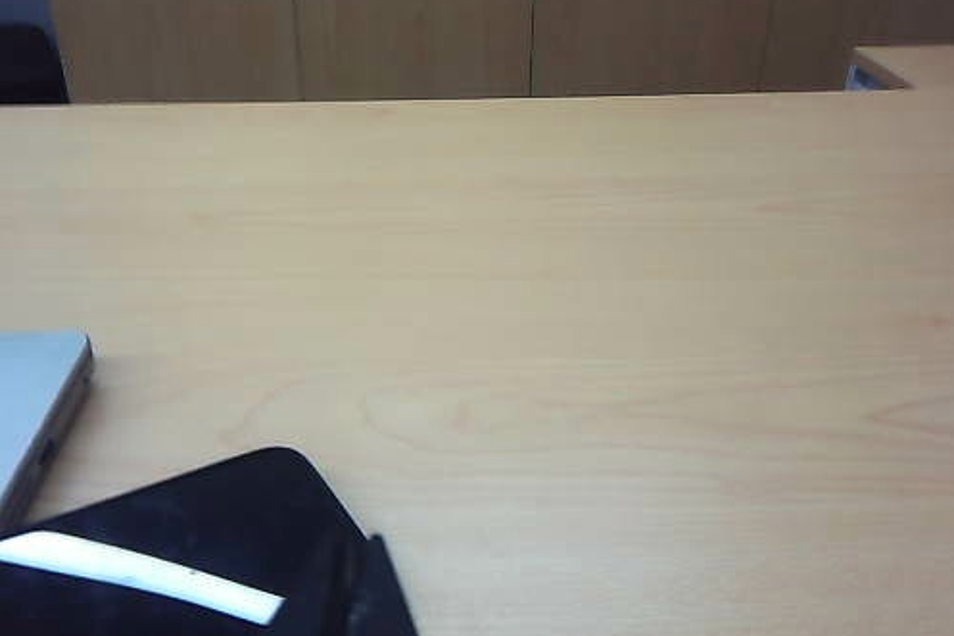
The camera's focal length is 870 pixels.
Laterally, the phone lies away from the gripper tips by 83 mm to the left.
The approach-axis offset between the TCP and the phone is 106 mm.
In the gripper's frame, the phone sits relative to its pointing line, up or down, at 150 mm down.
